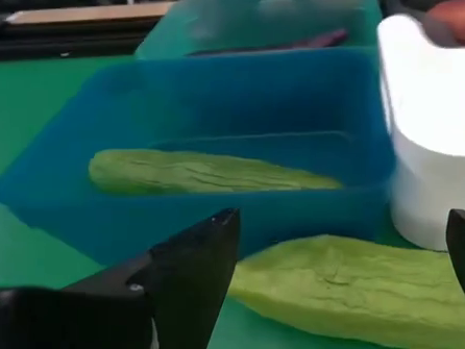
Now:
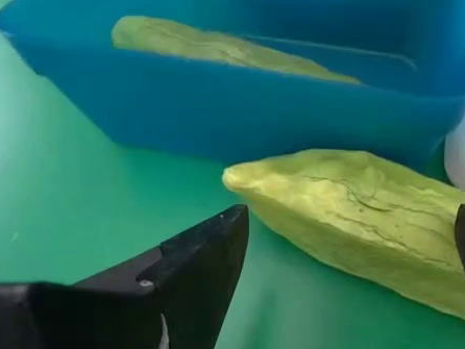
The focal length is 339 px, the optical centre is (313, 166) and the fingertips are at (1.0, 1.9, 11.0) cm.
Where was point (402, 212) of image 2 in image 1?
[361, 281]
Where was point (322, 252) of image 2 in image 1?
[307, 324]
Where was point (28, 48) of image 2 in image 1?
[23, 212]
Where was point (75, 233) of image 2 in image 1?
out of view
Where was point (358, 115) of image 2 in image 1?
[309, 210]
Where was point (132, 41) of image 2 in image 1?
[108, 173]
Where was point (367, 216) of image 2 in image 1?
[334, 291]
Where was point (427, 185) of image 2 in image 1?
[377, 252]
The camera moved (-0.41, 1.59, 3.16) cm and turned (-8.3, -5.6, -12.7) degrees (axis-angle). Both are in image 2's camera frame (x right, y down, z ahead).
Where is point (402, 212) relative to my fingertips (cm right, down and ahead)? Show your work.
Match in image 1: (361, 281)
Lens distortion: small, but there's too little parallax to triangulate reliably
Depth ≈ 11.0 cm
Right of the camera = (x - centre x) × depth / focal length = (402 - 313) × 11.0 / 339 = 2.9 cm
Down from the camera = (y - centre y) × depth / focal length = (212 - 166) × 11.0 / 339 = 1.5 cm
Offset = (right, down, depth) - fingertips = (2.9, 1.5, 11.0) - (1.0, 1.9, 11.0) = (1.9, -0.4, 0.0) cm
Is that point where the fingertips would close? yes
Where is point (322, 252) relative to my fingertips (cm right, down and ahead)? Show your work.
Match in image 1: (307, 324)
Lens distortion: small, but there's too little parallax to triangulate reliably
Depth ≈ 12.4 cm
Right of the camera = (x - centre x) × depth / focal length = (322 - 313) × 12.4 / 339 = 0.3 cm
Down from the camera = (y - centre y) × depth / focal length = (252 - 166) × 12.4 / 339 = 3.1 cm
Offset = (right, down, depth) - fingertips = (0.3, 3.1, 12.4) - (1.0, 1.9, 11.0) = (-0.7, 1.2, 1.4) cm
Is that point where the fingertips would close? maybe
